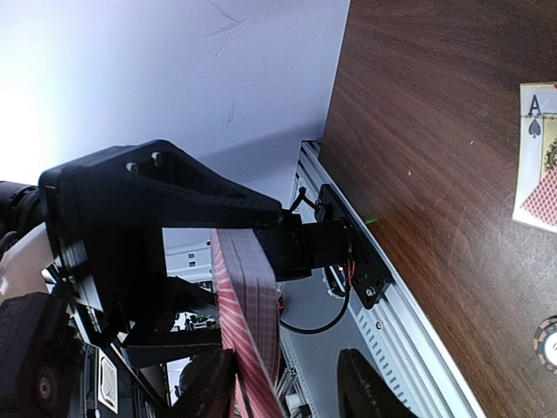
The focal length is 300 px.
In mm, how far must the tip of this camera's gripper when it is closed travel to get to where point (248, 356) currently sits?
20

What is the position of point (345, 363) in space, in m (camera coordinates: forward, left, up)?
(0.085, -0.020, -0.051)

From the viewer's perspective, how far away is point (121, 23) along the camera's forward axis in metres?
0.328

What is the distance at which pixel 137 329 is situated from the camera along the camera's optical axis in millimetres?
133

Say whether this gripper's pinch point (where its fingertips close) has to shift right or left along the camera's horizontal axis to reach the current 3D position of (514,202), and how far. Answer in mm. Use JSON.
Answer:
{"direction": "right", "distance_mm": 169}

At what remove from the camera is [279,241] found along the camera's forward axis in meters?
0.341

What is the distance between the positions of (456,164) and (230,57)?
0.355 metres

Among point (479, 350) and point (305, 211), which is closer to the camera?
point (479, 350)

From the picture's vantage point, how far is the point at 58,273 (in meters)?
0.110

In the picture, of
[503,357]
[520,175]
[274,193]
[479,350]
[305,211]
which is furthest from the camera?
[274,193]

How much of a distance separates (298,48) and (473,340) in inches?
17.90

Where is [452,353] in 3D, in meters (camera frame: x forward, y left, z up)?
(0.229, -0.165, -0.141)

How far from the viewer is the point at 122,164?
10.6 centimetres

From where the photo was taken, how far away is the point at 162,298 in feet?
0.523

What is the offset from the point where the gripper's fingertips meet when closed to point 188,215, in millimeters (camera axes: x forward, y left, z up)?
(13, 36, 51)

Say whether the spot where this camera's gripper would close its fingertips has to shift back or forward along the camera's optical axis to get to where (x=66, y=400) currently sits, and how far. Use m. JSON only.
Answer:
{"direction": "back", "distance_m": 0.021}

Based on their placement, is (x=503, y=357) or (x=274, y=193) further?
(x=274, y=193)

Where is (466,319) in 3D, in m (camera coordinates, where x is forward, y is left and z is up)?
(0.217, -0.164, -0.101)

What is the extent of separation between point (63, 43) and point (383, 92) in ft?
1.510

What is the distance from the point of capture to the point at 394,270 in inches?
12.62

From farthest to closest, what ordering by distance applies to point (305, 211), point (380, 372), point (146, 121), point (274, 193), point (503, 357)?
1. point (274, 193)
2. point (305, 211)
3. point (146, 121)
4. point (380, 372)
5. point (503, 357)

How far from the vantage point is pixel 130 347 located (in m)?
0.122

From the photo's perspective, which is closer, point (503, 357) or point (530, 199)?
point (530, 199)

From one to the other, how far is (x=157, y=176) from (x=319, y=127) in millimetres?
449

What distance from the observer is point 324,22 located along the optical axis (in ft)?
1.317

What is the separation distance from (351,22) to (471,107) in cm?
23.3

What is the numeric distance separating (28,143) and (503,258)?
682 millimetres
